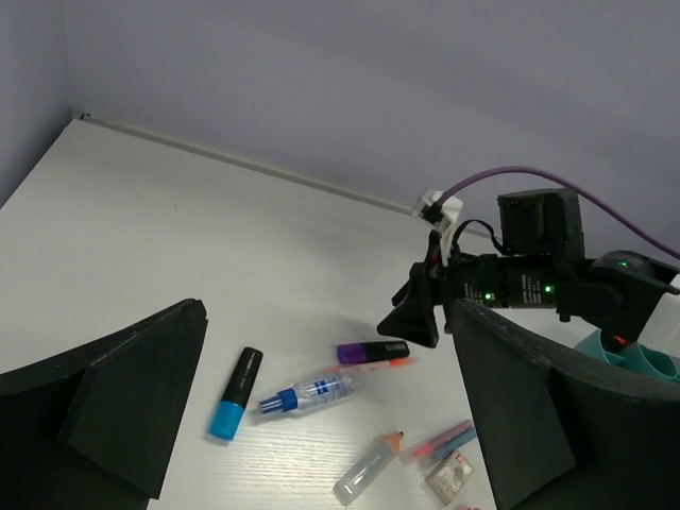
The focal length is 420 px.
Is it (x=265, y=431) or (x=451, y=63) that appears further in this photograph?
(x=451, y=63)

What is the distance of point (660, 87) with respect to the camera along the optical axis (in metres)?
0.673

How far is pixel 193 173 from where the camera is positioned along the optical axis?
2.131 feet

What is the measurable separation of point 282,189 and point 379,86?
0.229m

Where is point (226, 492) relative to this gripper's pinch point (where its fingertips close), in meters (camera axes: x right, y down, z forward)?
(-0.101, 0.197, 0.231)

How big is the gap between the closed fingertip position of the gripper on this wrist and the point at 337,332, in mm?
408

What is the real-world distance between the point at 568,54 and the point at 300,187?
1.548 feet

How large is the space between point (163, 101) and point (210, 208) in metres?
0.206

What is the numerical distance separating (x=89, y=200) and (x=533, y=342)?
58.9 centimetres

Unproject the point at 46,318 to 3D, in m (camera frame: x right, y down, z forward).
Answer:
(-0.304, 0.058, 0.421)

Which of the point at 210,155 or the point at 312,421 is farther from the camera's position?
the point at 210,155

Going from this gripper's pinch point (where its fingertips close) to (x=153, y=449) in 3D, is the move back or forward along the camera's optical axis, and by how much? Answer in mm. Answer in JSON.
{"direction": "back", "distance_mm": 38}

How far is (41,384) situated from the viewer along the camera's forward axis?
7.5 centimetres

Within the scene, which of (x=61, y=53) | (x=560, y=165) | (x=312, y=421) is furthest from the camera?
(x=560, y=165)

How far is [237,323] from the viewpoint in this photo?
1.648 feet

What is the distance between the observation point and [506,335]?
10.4 centimetres

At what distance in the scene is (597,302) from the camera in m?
0.359

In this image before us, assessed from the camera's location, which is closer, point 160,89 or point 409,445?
point 409,445

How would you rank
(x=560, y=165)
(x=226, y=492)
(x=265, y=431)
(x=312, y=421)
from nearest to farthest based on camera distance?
(x=226, y=492), (x=265, y=431), (x=312, y=421), (x=560, y=165)

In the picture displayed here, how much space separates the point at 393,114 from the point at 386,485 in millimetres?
547

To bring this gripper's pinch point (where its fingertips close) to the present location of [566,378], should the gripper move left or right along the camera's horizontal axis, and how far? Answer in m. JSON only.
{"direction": "right", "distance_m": 0.047}

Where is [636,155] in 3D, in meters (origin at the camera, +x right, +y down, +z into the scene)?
(0.547, -0.196, 0.766)

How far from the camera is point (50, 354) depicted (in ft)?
1.311

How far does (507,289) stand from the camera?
0.416 m

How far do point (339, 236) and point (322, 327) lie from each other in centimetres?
18.6

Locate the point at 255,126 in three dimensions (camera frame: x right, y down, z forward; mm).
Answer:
(-147, -226, 700)

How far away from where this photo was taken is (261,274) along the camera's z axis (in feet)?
1.862
